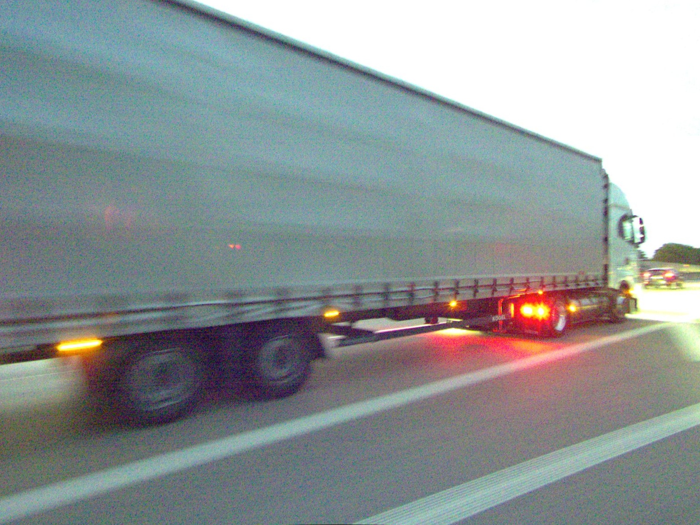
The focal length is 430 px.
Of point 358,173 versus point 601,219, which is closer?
point 358,173

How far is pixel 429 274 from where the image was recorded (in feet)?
21.0

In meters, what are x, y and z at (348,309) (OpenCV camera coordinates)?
(-0.02, 0.57, 5.37)

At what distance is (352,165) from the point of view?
17.9ft

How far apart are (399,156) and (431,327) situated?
8.11 feet

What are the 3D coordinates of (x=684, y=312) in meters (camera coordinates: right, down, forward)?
(10.63, 1.51, 13.93)

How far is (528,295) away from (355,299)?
5.20m

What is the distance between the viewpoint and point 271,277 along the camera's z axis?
4.67 meters

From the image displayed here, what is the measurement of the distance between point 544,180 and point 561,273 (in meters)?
1.92

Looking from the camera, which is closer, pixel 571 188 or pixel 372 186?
pixel 372 186

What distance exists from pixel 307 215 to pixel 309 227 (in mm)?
140

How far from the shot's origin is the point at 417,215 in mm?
6299

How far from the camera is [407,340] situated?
28.0 ft

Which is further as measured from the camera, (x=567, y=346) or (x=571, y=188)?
(x=571, y=188)

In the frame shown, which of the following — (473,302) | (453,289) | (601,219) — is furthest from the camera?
(601,219)

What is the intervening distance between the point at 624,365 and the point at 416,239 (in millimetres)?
3627

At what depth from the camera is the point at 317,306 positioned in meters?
5.06

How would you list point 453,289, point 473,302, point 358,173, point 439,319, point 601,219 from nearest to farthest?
point 358,173
point 453,289
point 439,319
point 473,302
point 601,219

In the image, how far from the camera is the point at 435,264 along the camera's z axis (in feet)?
21.3

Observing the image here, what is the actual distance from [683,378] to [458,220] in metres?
3.59

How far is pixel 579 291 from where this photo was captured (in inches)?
396

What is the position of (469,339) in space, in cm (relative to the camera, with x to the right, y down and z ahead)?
(241, 149, 871)

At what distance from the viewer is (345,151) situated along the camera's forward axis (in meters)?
5.31
